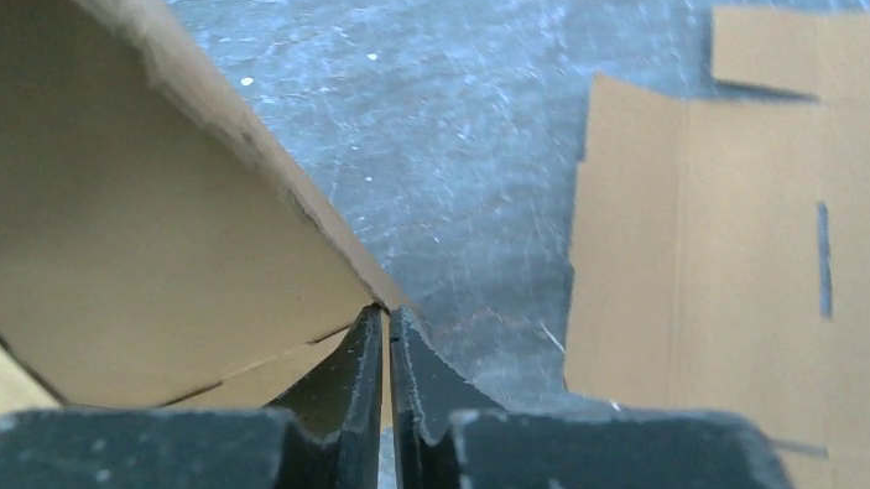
The left/right gap between the gripper fingers and the cardboard at x=704, y=328 measures 15.5 centimetres to the right.
Along the tool axis, the cardboard at x=704, y=328 sits beyond the tool tip by 5.5 centimetres.
